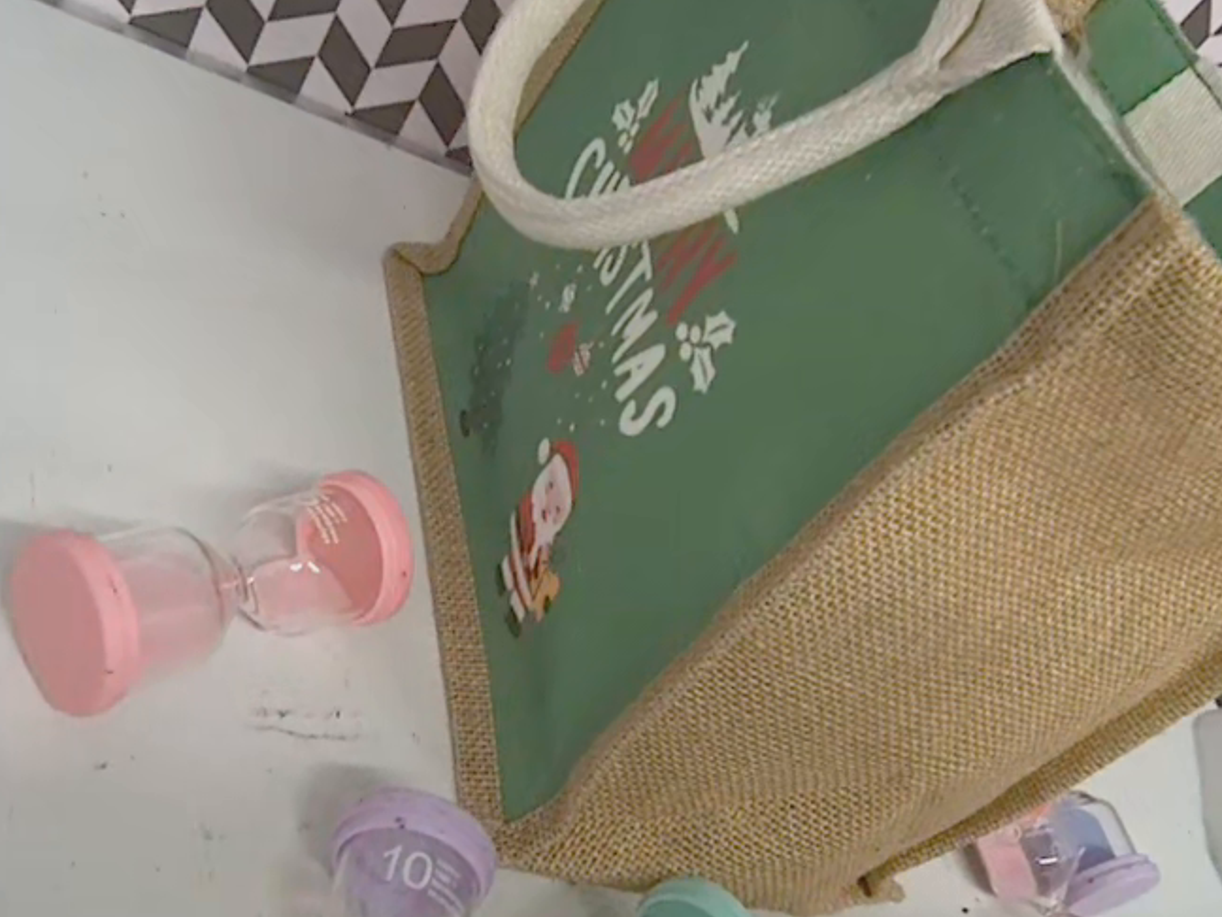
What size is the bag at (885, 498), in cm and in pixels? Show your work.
Actual size ≈ 26.9 cm
Endpoints: (514, 7), (1093, 773)
Size in the image = √((1093 − 514)² + (773 − 7)²) = 960 px
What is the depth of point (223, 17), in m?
0.510
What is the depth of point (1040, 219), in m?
0.253
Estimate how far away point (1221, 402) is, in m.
0.273
